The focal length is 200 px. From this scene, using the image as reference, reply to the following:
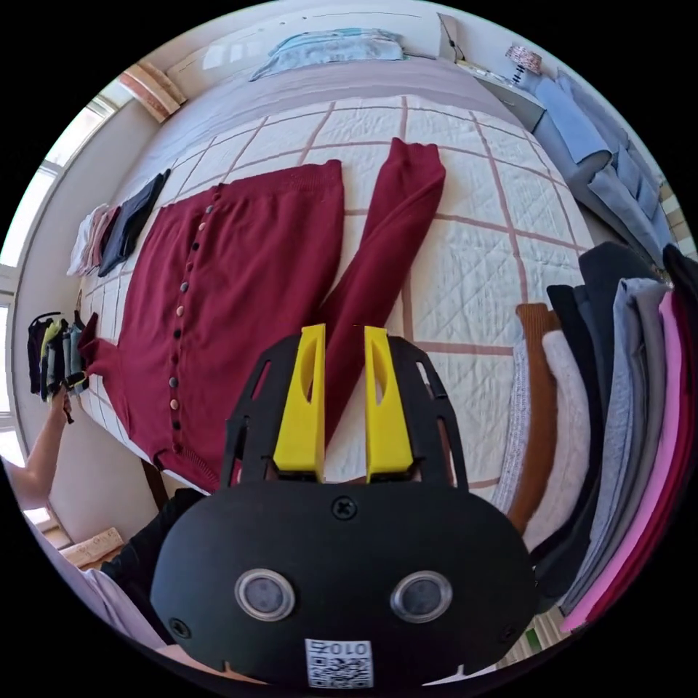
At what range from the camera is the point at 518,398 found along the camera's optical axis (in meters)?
0.21

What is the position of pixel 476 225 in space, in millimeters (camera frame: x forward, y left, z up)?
(234, -190, 195)

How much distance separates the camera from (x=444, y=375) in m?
0.24

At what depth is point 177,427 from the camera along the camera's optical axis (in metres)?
0.27

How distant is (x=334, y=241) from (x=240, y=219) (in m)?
0.19

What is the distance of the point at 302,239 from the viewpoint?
260 millimetres

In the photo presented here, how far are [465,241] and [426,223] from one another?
0.06 metres

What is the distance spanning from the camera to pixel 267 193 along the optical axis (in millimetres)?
268

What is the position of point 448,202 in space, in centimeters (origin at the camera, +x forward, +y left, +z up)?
(23.8, -15.1, 23.3)

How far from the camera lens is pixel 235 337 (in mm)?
268

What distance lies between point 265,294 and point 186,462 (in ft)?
1.06

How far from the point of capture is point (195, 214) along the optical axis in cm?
27.8

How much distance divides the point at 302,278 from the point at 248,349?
0.12 meters

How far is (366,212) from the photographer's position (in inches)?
9.92

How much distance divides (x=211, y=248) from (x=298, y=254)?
0.577 ft

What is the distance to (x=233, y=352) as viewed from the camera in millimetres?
268

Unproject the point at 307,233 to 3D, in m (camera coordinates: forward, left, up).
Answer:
(0.259, 0.061, 0.175)
